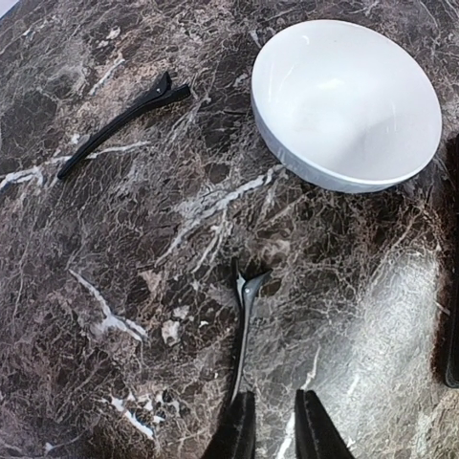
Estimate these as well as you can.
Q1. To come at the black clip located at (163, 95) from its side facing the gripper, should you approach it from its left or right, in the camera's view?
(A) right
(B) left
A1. A

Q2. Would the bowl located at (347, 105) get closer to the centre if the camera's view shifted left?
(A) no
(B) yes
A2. A

